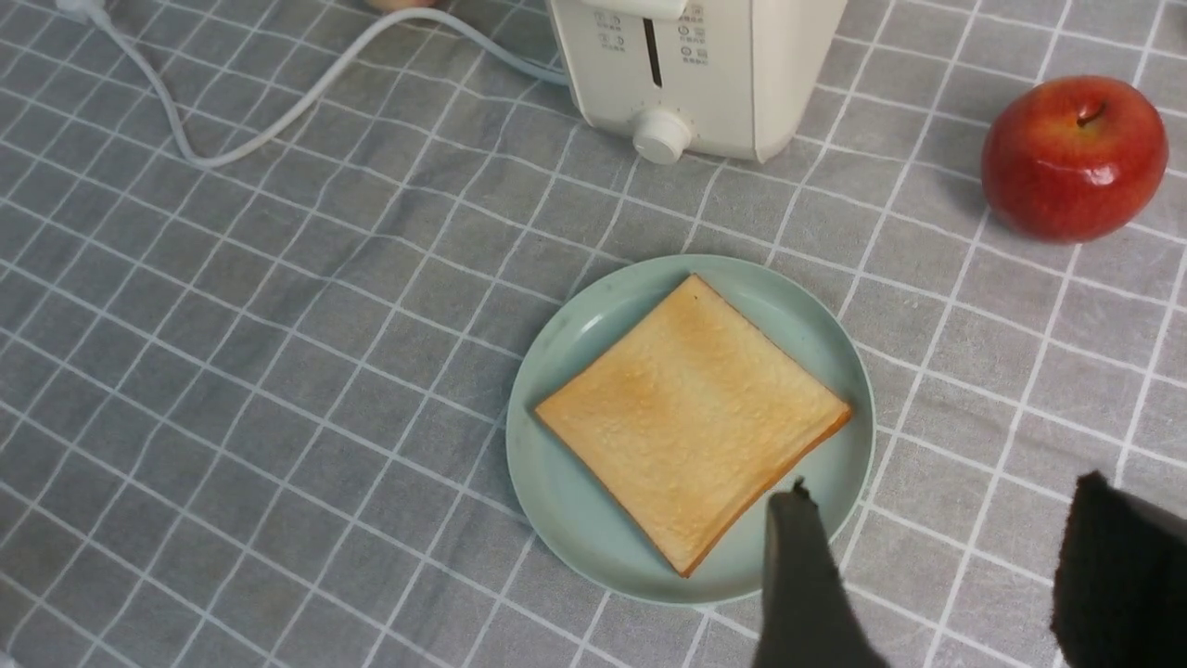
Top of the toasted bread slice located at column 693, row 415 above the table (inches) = 1.3
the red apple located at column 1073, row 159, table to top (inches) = 2.7
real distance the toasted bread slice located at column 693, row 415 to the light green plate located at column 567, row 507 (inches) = 3.2
